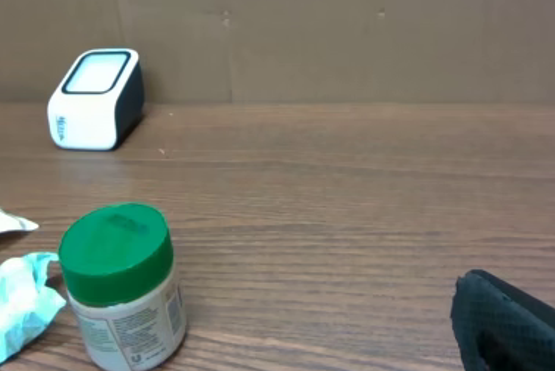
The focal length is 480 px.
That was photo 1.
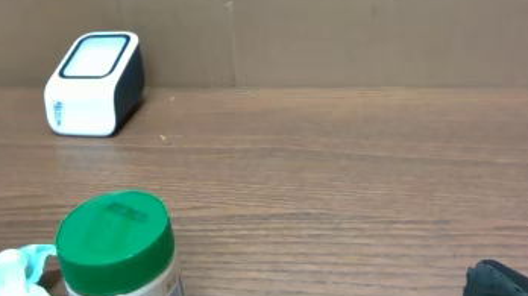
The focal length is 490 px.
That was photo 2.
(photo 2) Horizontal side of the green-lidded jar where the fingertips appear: right
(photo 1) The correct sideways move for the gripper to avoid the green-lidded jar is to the right.
